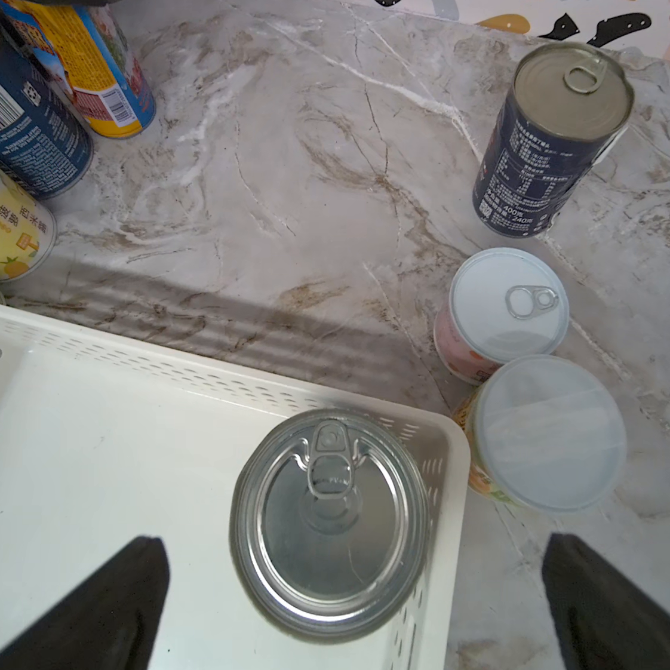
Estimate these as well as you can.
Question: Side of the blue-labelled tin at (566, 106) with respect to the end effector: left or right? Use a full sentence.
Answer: In the photo, the blue-labelled tin at (566, 106) is found to the right of the gripper.

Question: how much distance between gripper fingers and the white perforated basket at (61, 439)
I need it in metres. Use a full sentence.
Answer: The distance from the fingertips to the white perforated basket at (61, 439) is 0.288 m.

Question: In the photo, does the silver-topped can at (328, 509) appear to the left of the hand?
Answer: Yep.

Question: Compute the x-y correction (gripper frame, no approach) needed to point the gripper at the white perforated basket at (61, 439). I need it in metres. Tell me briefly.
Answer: It's 0.214 m left and 0.108 m down.

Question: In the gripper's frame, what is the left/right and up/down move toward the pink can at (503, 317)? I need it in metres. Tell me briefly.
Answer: It's 0.090 m right and 0.021 m down.

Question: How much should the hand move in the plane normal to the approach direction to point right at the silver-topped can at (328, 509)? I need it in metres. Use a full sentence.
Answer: It's 0.014 m left and 0.056 m down in the gripper's frame.

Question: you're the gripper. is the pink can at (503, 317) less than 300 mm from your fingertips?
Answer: Yep.

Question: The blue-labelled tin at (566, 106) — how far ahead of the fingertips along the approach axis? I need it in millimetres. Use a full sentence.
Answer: Measured along the approach axis, the fingertips are short of the blue-labelled tin at (566, 106) by 216 mm.

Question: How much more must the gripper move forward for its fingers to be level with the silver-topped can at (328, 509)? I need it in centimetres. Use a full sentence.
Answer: In the gripper's forward direction, the gap from the tips to the silver-topped can at (328, 509) measures 6.1 cm.

